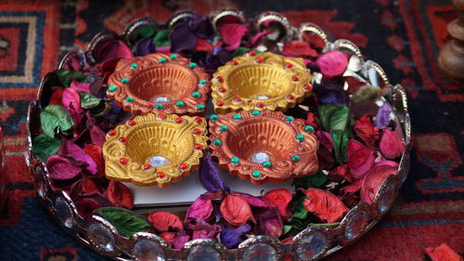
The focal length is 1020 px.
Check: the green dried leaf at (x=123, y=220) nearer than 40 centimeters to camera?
No
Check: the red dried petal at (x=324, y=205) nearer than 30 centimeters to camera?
No
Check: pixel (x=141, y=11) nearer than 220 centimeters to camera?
Yes
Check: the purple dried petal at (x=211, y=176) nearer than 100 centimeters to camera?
Yes
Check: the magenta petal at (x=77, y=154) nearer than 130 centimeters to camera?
Yes
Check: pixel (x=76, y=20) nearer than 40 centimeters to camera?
No
